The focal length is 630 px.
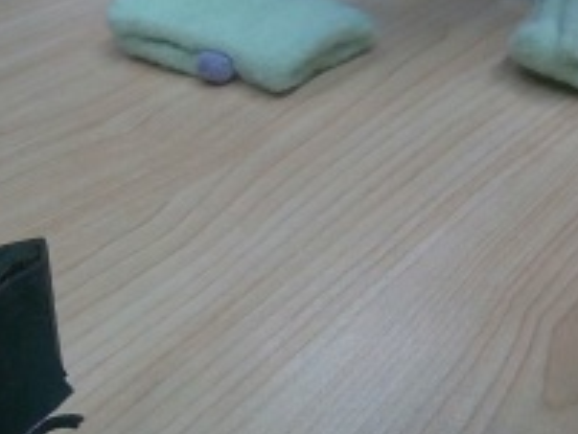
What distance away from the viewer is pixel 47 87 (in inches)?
11.07

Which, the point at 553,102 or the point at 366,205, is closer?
the point at 366,205

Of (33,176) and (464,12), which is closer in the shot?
(33,176)

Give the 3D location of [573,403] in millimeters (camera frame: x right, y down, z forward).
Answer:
(65, 42, 138)

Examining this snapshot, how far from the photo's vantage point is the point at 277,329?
0.162 meters

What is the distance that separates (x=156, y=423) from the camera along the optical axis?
5.66 inches

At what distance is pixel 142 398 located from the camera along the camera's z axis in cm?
14.9

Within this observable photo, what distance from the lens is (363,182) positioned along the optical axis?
20.7 centimetres

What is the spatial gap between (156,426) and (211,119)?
0.445 feet

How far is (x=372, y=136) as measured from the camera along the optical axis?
0.228 metres

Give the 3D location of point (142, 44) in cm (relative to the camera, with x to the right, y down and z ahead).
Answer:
(-6.5, -7.7, 28.4)

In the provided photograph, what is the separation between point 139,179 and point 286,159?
5.2 centimetres

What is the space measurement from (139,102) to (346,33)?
9.1 cm

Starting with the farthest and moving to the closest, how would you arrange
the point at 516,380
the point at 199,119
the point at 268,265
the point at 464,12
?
the point at 464,12, the point at 199,119, the point at 268,265, the point at 516,380

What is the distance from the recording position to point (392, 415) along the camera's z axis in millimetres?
140

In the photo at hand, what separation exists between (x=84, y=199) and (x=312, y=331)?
0.098 m

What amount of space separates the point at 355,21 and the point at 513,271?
14.1 cm

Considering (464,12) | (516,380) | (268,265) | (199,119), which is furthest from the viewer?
(464,12)

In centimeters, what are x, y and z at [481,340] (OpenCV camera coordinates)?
(4.8, 3.1, 15.4)

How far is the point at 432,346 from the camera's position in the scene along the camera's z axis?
0.154 metres

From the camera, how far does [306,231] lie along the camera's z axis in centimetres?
19.1

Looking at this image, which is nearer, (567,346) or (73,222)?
(567,346)

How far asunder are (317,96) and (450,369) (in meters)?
0.138
